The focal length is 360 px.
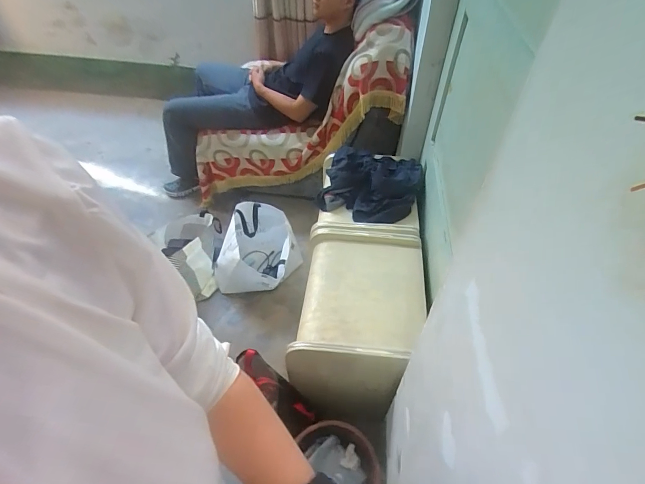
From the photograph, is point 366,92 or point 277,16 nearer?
point 366,92

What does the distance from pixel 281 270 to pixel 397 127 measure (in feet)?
2.628

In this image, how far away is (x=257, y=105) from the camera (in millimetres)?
1733

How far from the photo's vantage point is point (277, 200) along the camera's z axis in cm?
210.8

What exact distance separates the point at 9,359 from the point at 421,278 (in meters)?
1.049

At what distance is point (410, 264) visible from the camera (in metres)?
1.158

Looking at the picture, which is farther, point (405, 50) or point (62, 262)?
point (405, 50)

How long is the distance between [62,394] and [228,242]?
141.2 centimetres

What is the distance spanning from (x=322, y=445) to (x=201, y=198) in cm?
142.0

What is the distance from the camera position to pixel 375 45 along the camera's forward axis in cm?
140.1

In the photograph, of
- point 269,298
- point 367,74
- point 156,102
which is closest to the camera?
point 367,74

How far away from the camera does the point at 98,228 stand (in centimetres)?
17.4

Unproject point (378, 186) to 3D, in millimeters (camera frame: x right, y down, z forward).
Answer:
(213, -208, 1346)

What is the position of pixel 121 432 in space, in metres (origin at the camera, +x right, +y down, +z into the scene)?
(-0.089, 0.085, 0.169)

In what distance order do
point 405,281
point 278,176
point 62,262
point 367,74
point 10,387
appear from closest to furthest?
point 10,387
point 62,262
point 405,281
point 367,74
point 278,176

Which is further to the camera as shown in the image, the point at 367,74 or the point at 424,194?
the point at 367,74

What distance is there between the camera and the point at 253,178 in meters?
1.948

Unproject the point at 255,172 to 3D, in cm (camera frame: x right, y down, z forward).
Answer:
(-33.3, -35.9, 189.6)

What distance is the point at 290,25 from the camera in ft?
6.755

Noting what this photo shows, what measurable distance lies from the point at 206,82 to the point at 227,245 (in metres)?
0.903

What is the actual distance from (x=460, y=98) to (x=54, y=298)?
4.088ft

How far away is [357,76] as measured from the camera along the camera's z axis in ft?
4.773

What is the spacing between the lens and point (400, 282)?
3.614 feet
